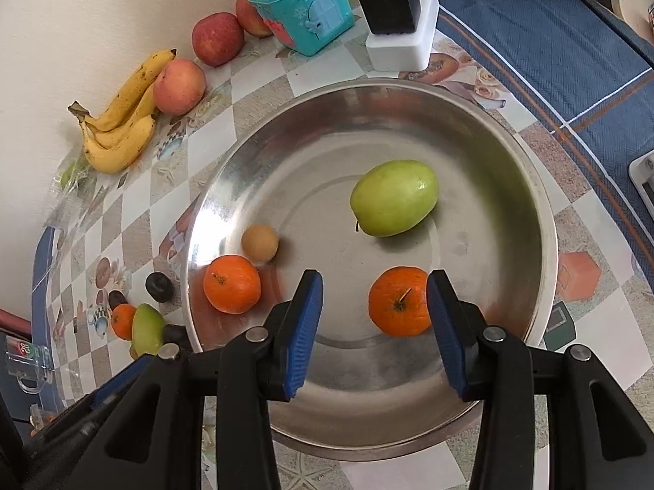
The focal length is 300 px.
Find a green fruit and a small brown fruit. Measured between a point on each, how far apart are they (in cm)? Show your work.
Green fruit: at (394, 198), depth ≈ 15.5 cm
Small brown fruit: at (260, 243), depth ≈ 18.7 cm
Gap across the image ≈ 9.0 cm
Depth gap = 18.7 − 15.5 = 3.2 cm
Straight-line distance = √(gap across the image² + depth gap²) = √(9.0² + 3.2²) = 9.6 cm
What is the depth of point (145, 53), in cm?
32.9
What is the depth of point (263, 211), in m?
0.216
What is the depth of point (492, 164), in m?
0.163
